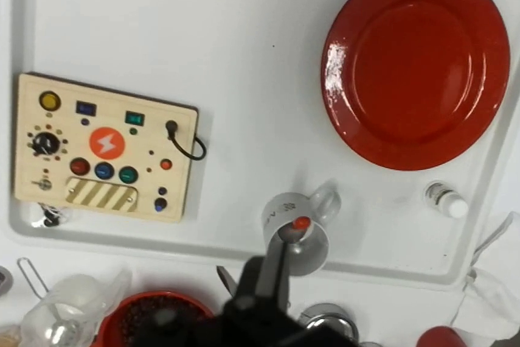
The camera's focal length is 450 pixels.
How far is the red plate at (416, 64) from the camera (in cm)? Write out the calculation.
True size: about 25.5 cm
Opposite edges: (322, 78), (507, 78)
Size in the image = 507 - 322 = 185 px
Distance = focal length * true size / size in the image = 450 * 25.5 / 185 = 62.0 cm
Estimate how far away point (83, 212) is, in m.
0.580
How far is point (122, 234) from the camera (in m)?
0.600
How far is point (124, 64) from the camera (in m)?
0.533
